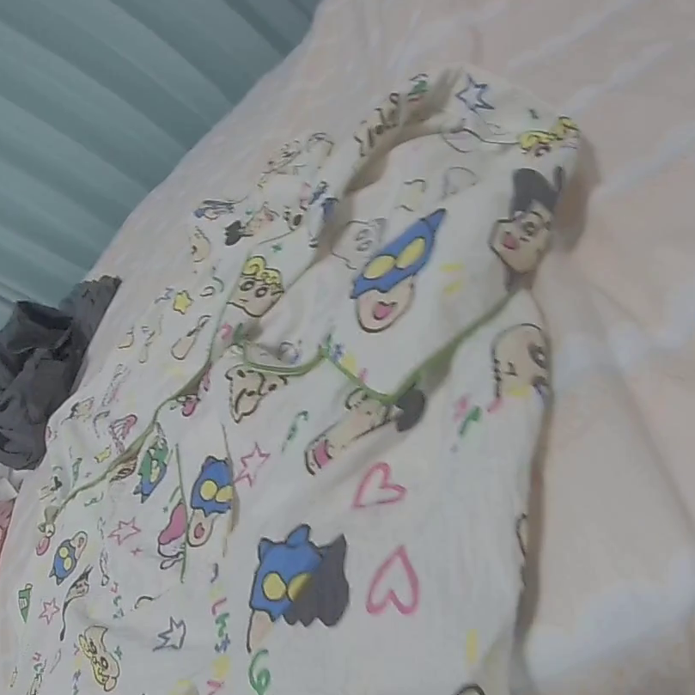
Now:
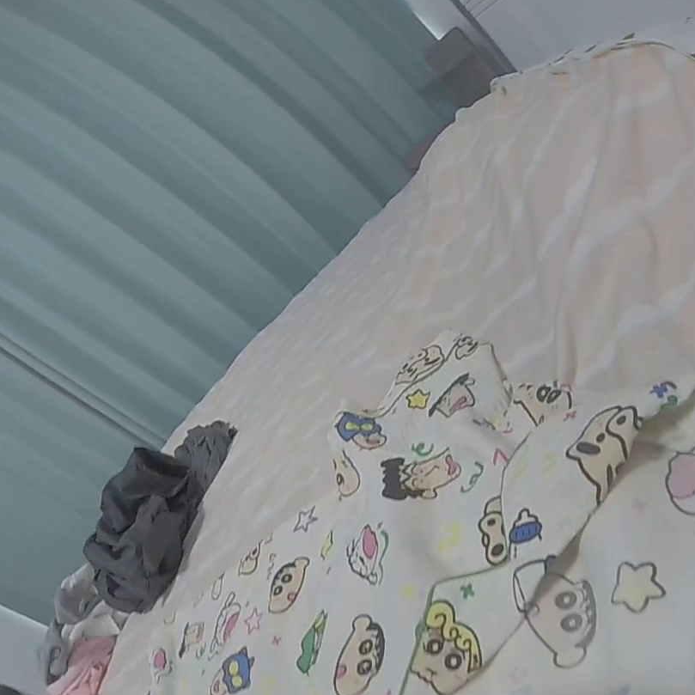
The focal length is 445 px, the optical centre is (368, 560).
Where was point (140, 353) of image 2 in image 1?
[31, 224]
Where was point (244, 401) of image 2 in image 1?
[131, 254]
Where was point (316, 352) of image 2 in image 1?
[198, 194]
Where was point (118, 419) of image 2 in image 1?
[13, 298]
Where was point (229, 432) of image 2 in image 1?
[114, 283]
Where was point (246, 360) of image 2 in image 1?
[138, 218]
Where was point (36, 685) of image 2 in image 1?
out of view
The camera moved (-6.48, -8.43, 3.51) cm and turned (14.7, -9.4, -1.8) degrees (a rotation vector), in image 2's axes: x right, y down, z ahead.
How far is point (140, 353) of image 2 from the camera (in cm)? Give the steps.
In image 1: (31, 224)
Lens distortion: too large to triangulate
Depth by eye ~ 142.7 cm
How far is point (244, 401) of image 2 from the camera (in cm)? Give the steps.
In image 1: (131, 254)
Lens distortion: too large to triangulate
Depth by eye ~ 89.3 cm
